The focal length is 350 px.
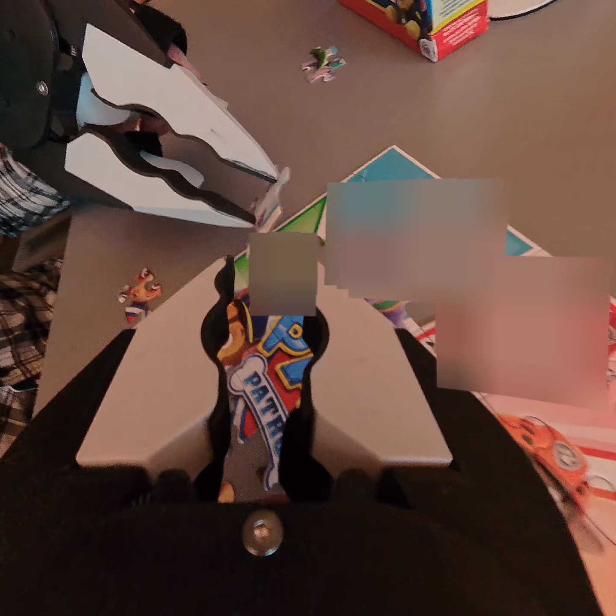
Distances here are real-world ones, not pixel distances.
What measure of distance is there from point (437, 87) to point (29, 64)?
0.245m

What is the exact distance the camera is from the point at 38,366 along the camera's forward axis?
0.325 meters

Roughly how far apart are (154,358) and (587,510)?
15.3cm

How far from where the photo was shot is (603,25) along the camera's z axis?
0.224 metres

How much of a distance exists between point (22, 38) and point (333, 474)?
0.691 ft

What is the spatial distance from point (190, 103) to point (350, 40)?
0.245m

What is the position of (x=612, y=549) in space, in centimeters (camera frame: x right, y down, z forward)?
(9.6, 7.7, 13.0)

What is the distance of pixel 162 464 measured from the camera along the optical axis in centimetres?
6.1

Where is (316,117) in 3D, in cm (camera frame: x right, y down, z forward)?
(0.3, -15.9, 28.2)

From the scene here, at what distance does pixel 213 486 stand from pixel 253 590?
0.497ft

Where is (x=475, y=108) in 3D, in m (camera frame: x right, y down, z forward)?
(0.102, -0.127, 0.229)

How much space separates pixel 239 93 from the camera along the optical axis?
34.4 centimetres

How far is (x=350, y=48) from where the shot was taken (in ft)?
1.005

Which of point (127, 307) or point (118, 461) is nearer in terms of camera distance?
point (118, 461)

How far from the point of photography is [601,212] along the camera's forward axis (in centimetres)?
17.7

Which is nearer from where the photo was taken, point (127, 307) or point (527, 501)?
point (527, 501)

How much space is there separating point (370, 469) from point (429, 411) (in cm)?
1.9

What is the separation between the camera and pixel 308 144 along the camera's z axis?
10.66 inches

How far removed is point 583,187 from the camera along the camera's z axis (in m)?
0.185

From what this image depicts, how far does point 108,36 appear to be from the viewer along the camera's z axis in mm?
133
